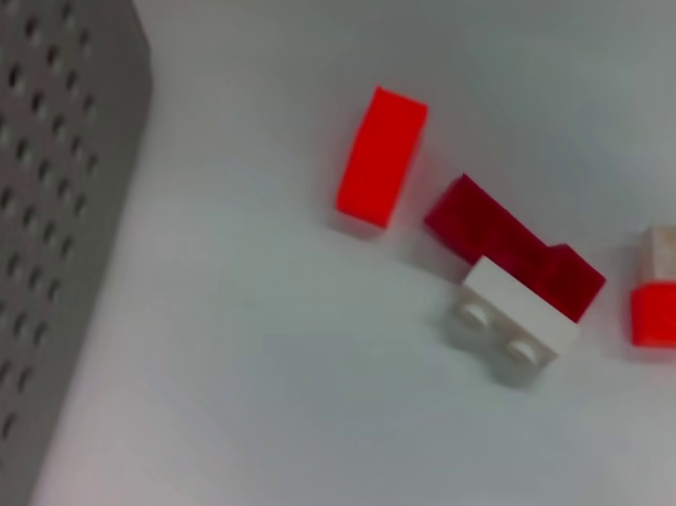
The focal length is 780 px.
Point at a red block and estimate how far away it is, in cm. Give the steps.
Pixel: (388, 135)
Endpoints: (358, 219), (402, 98)
Apparent size = √((402 - 358)² + (219 - 98)²) = 129 px
Physical size ≈ 3.5 cm
Distance = focal length × physical size / apparent size = 780 × 3.5 / 129 = 21.2 cm
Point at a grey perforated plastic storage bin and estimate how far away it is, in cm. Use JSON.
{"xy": [63, 75], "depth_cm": 16.2}
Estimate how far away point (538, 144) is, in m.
0.229
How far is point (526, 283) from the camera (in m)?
0.207
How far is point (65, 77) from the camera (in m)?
0.163
